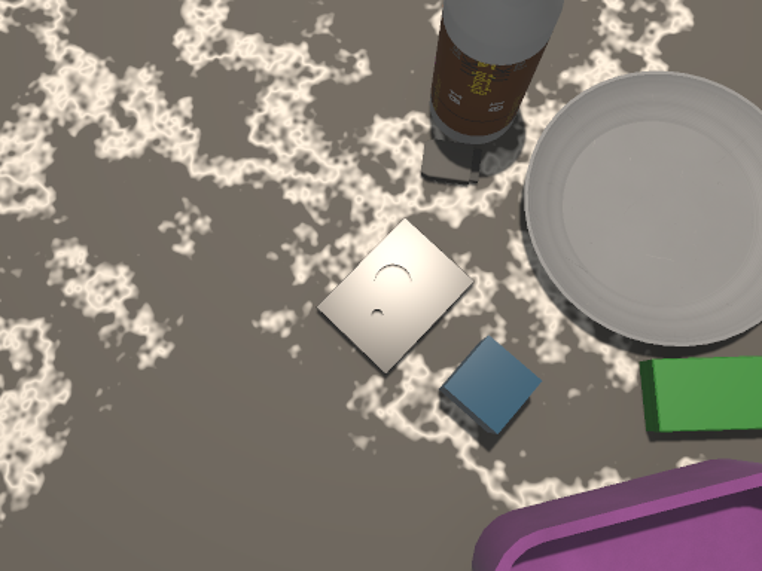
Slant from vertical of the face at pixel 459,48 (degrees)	0
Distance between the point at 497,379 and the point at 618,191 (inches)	6.7
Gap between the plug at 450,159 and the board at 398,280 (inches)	1.4
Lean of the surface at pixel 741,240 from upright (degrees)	90
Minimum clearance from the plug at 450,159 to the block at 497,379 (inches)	4.5
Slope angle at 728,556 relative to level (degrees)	0
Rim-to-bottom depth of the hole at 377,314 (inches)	0.2
